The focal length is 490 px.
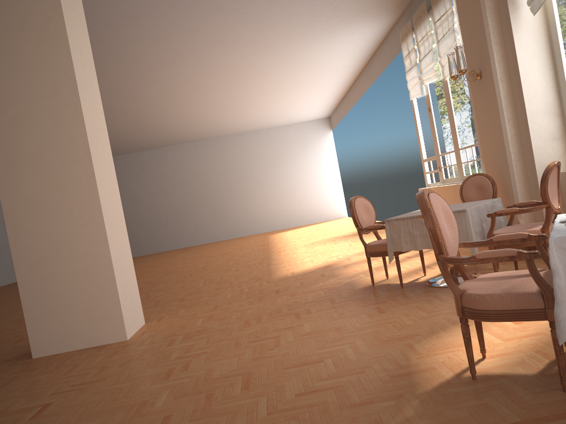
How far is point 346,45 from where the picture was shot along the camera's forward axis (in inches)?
403

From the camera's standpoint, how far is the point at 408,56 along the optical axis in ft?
28.2

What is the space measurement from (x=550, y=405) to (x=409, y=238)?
245cm

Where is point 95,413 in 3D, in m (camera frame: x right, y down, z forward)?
(-1.08, 1.13, 2.82)

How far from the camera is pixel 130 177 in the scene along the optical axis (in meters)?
19.0

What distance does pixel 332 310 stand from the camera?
13.9ft

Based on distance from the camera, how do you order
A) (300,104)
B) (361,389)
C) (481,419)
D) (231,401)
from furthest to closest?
(300,104) → (231,401) → (361,389) → (481,419)

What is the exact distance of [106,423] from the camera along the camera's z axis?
104 inches

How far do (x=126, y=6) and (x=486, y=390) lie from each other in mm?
6483

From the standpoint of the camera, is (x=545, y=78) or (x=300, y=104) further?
(x=300, y=104)

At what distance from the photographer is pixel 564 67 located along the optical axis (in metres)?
4.58

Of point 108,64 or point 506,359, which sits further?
point 108,64

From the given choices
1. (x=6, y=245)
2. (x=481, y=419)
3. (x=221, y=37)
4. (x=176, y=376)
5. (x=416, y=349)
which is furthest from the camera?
(x=6, y=245)

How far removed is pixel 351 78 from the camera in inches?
523

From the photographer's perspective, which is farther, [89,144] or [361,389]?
[89,144]

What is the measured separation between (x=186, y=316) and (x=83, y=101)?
7.82 ft

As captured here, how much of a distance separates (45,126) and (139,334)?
2143 mm

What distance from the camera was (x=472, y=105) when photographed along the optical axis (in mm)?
6595

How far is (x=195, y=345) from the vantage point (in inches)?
155

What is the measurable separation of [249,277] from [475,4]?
178 inches

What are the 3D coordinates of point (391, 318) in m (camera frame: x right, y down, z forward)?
(0.80, 0.75, 3.65)

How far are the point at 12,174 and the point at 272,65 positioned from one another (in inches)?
285

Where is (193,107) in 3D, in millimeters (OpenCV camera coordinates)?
(-2429, -2997, 13336)
